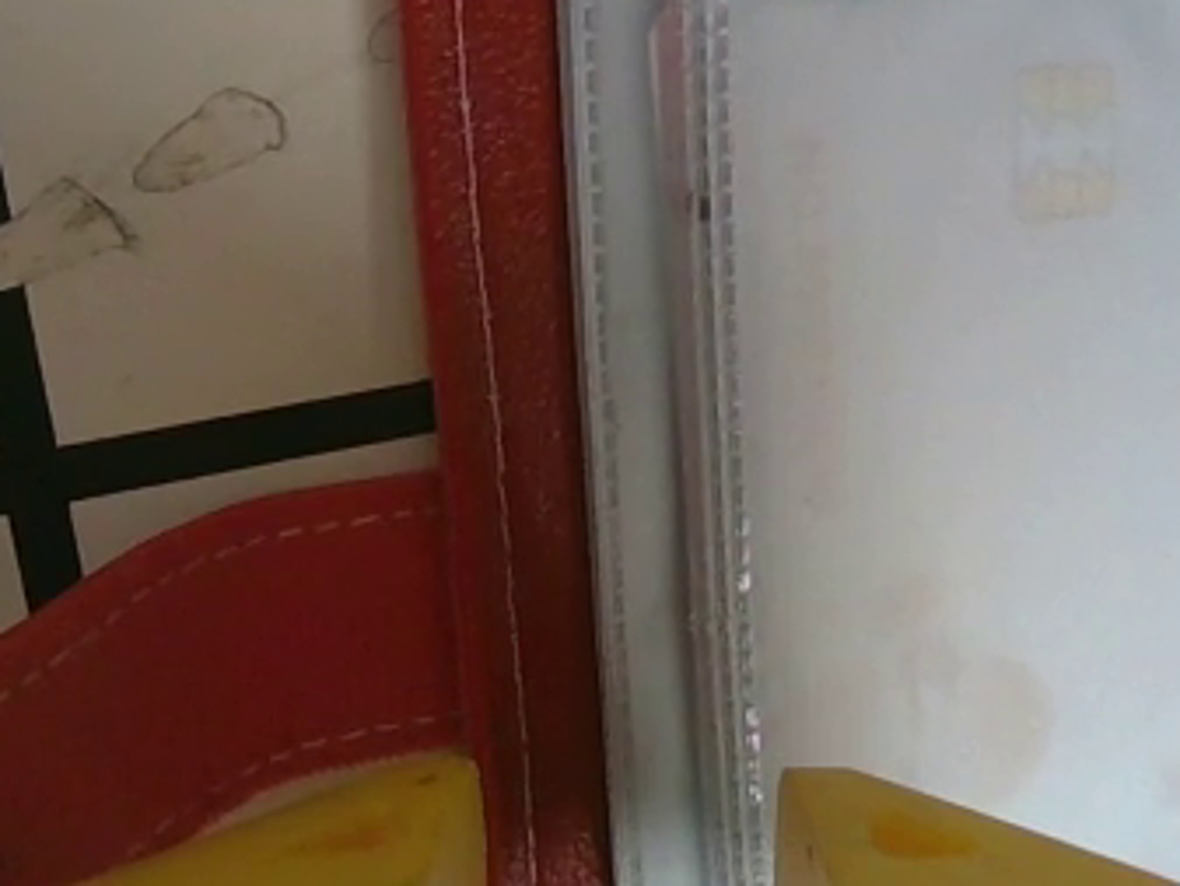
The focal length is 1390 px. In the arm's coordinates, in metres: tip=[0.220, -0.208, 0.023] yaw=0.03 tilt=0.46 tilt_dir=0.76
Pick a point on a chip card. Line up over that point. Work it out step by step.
Chip card: pixel (1038, 499)
Where the gripper would land: (572, 751)
Offset right in the image ≈ 0.038 m
Offset up in the image ≈ 0.017 m
Image right, in the arm's axes = (cos(yaw), sin(yaw)) = (cos(0.03), sin(0.03)) = (1.000, 0.030)
Image up, in the arm's axes = (-sin(yaw), cos(yaw)) = (-0.030, 1.000)
Move = offset right × image right + offset up × image up = 0.038 × (1.000, 0.030) + 0.017 × (-0.030, 1.000) = (0.037, 0.018) m
Target = tip + move = (0.220, -0.208) + (0.037, 0.018) = (0.257, -0.190) m
Length of the move = √(0.037² + 0.018²) = 0.041 m
Already lined up (within 0.02 m)? 0.041 ≥ 0.02, so no
